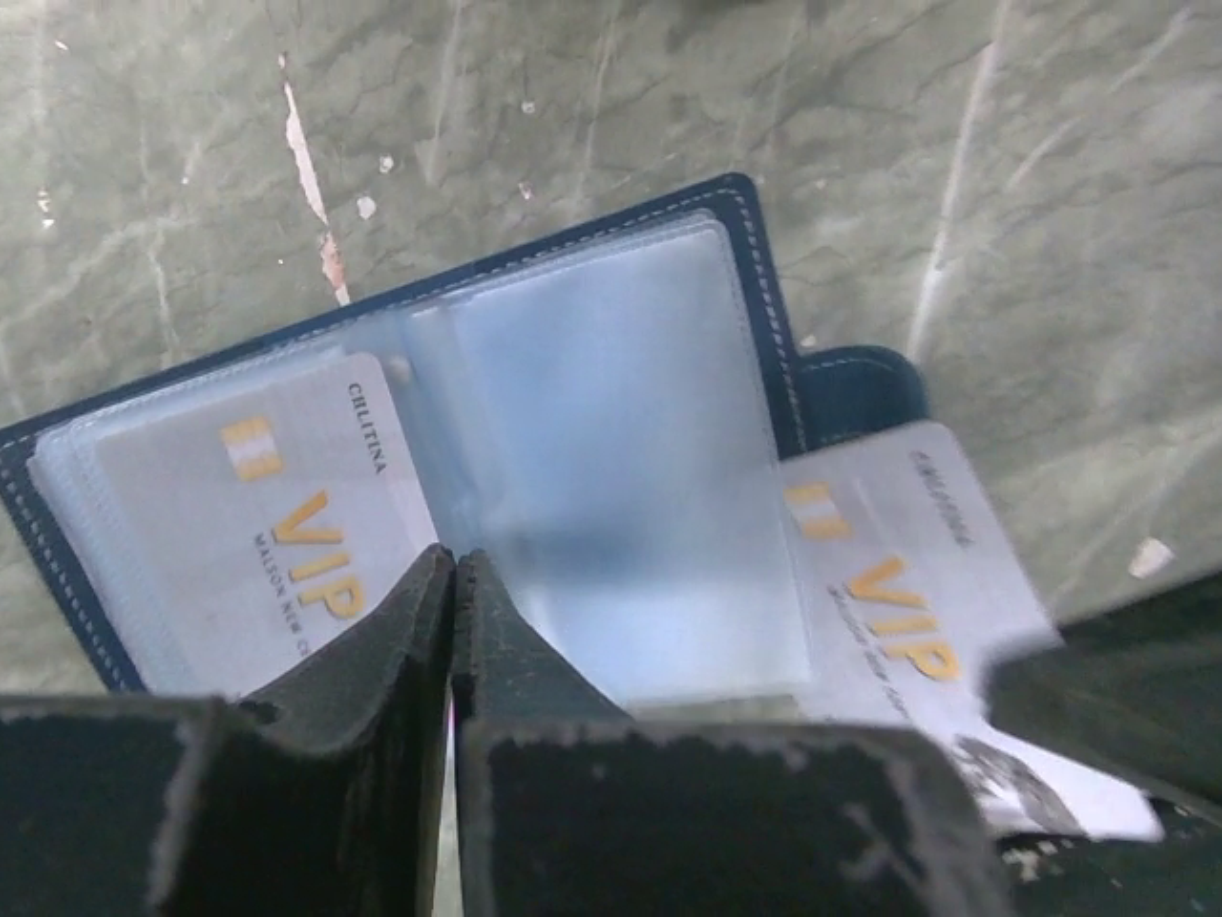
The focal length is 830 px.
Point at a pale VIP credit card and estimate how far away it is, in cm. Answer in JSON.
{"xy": [923, 600], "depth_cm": 14.8}
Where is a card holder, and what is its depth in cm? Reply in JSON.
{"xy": [608, 392], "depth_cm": 16.8}
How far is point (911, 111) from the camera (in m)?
0.163
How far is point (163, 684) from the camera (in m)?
0.171
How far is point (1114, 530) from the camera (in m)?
0.196
